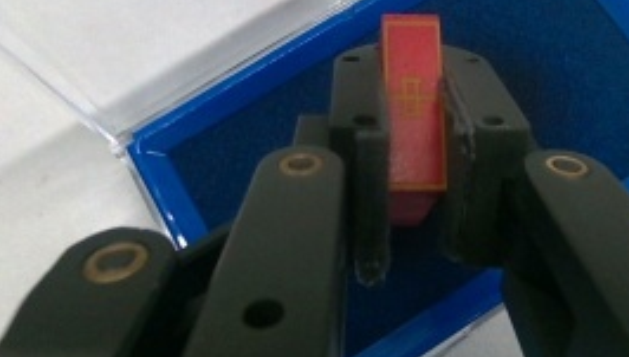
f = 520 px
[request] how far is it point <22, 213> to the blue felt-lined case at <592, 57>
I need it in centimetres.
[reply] 16.0
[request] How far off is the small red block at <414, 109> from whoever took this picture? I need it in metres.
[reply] 0.100
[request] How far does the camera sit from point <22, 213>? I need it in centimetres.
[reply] 15.4
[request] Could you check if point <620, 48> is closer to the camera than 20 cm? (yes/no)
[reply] Yes
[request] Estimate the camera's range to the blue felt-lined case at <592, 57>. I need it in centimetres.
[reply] 12.1
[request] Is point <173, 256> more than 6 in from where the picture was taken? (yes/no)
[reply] No
